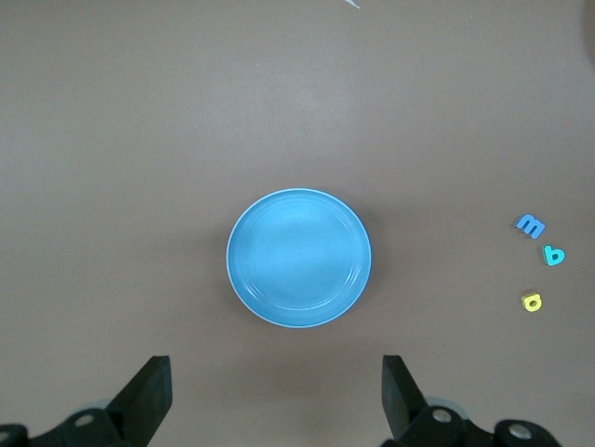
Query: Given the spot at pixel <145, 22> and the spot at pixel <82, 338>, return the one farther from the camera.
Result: The spot at pixel <82, 338>.
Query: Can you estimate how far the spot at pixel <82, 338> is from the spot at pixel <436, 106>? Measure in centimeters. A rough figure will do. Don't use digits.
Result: Sixty-one centimetres.
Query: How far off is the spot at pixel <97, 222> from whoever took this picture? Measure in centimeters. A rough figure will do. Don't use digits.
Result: Fifty centimetres.
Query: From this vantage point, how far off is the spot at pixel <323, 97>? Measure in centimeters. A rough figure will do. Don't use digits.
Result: Forty-eight centimetres.
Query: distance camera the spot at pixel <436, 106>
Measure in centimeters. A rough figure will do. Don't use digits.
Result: Forty-eight centimetres.
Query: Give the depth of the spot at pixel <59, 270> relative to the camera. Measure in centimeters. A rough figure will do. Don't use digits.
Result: Fifty-two centimetres.
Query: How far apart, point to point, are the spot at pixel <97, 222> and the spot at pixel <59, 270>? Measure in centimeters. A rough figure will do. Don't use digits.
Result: Nine centimetres.
